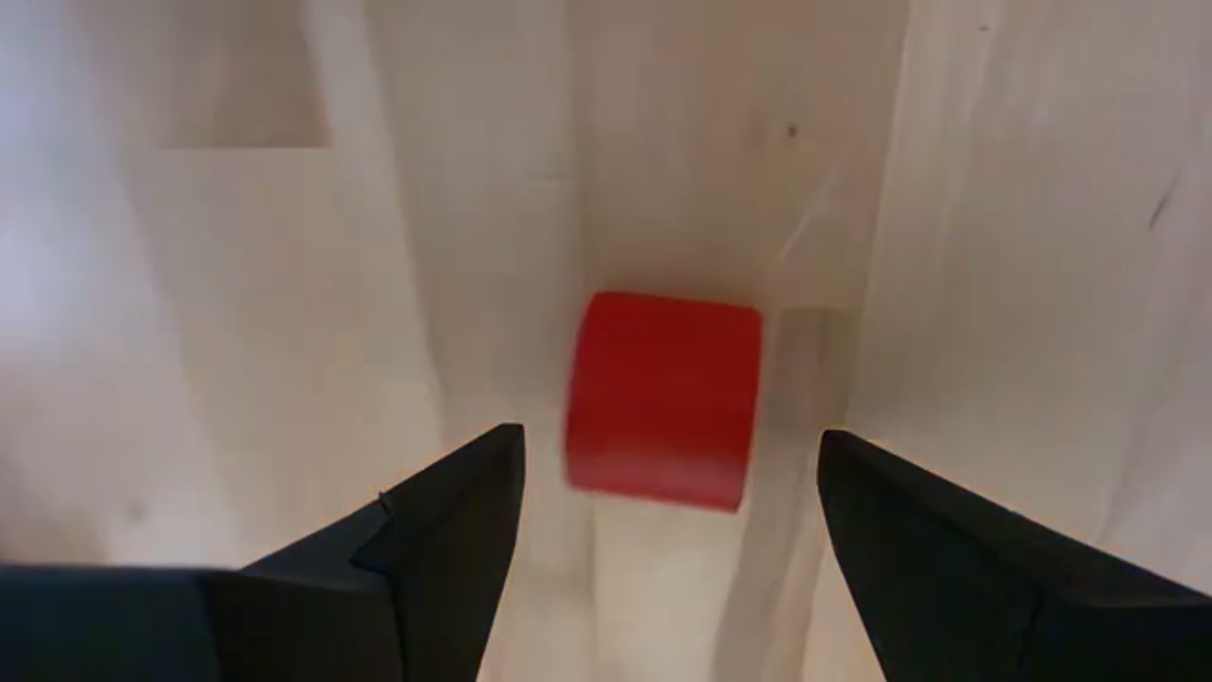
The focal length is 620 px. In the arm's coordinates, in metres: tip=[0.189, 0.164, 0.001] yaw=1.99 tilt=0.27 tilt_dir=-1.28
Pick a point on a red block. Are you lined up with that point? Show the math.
Red block: at (661, 396)
Spot straight below the gripper: (668, 452)
Offset right in the image ≈ 0.001 m
Offset up in the image ≈ 0.015 m
Image right, in the arm's axes = (cos(yaw), sin(yaw)) = (cos(1.99), sin(1.99)) = (-0.407, 0.913)
Image up, in the arm's axes = (-sin(yaw), cos(yaw)) = (-0.913, -0.407)
Move = offset right · image right + offset up · image up = 0.001 · (-0.407, 0.913) + 0.015 · (-0.913, -0.407) = (-0.014, -0.005) m
New position = tip + move = (0.189, 0.164) + (-0.014, -0.005) = (0.175, 0.159) m
Length of the move = √((-0.014)² + (-0.005)²) = 0.015 m
Lined up (within 0.02 m)? 0.015 < 0.02, so yes
